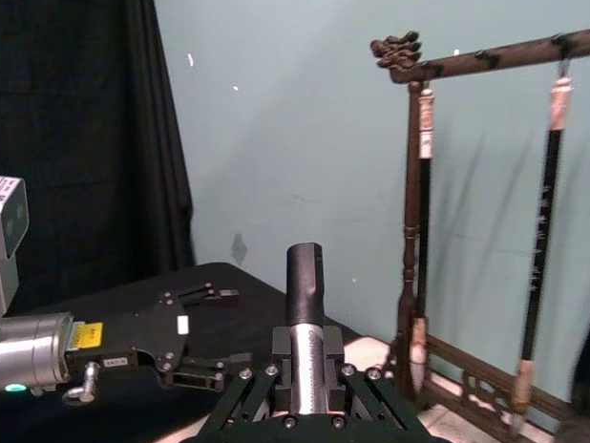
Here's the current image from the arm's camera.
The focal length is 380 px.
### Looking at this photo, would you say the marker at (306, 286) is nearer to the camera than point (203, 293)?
Yes

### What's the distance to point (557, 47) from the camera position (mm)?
Close to 218 mm.

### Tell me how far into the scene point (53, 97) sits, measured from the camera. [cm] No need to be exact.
It's roughly 75 cm from the lens.

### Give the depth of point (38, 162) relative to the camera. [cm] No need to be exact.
About 74 cm from the camera.

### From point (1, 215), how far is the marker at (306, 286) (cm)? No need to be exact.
Close to 19 cm.

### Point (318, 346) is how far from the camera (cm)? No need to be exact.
About 15 cm.

